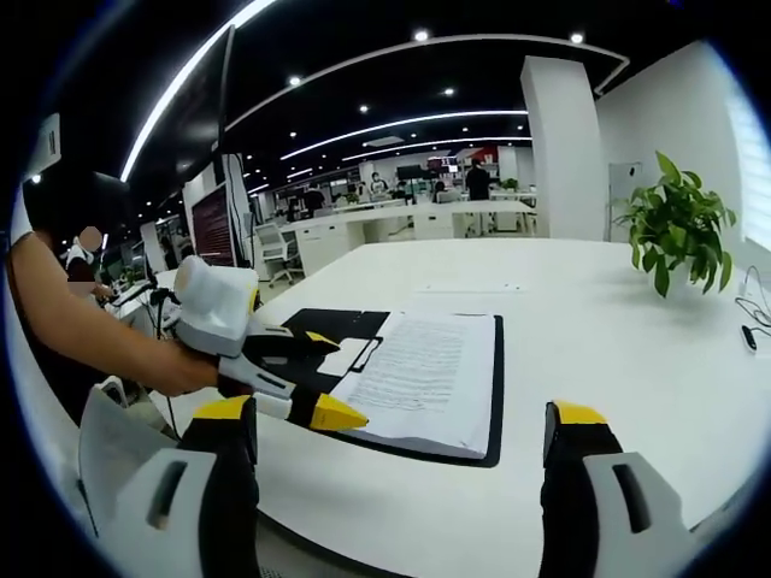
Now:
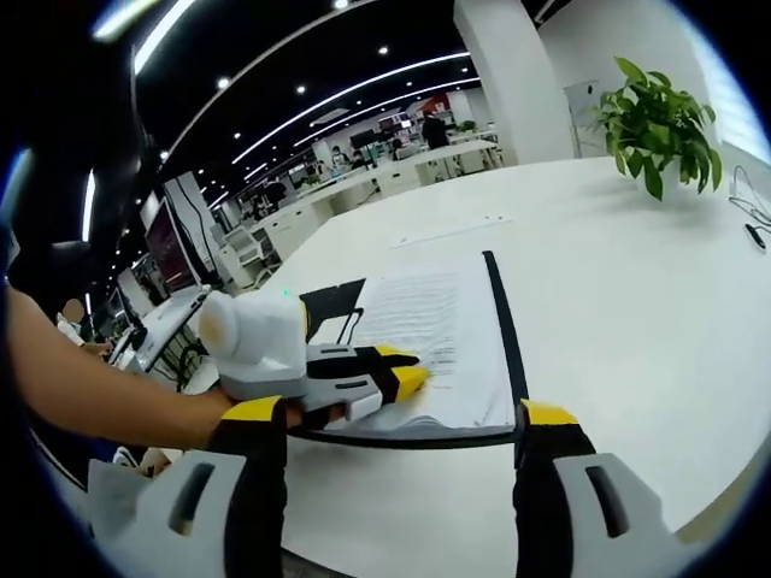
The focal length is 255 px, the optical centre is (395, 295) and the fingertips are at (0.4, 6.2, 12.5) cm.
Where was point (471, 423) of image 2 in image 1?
[459, 443]
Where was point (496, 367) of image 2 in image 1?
[482, 408]
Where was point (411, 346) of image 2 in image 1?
[417, 376]
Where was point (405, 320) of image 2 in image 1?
[416, 355]
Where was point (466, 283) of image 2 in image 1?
[473, 338]
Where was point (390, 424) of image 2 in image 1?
[388, 433]
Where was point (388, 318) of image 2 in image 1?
[402, 350]
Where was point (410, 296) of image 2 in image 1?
[424, 337]
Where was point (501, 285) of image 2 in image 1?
[502, 347]
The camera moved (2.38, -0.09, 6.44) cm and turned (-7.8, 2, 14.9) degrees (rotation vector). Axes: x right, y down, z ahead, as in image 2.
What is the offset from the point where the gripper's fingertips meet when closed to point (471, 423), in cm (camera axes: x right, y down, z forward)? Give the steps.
Same point in image 1: (459, 443)
Lens distortion: too large to triangulate
Estimated depth ≈ 18.2 cm
Right of the camera ≈ 6.2 cm
Down from the camera ≈ 10.4 cm
From the fingertips = (right, down, depth) − fingertips = (6.2, 10.4, 18.2) − (0.4, 6.2, 12.5) = (5.8, 4.2, 5.7) cm
Would the fingertips close on that exact spot? no
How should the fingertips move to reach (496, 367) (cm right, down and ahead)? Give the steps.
Same point in image 1: (482, 408)
Lens distortion: too large to triangulate
Estimated depth ≈ 21.7 cm
Right of the camera ≈ 9.4 cm
Down from the camera ≈ 6.8 cm
From the fingertips = (right, down, depth) − fingertips = (9.4, 6.8, 21.7) − (0.4, 6.2, 12.5) = (9.0, 0.6, 9.2) cm
Would the fingertips close on that exact spot? no
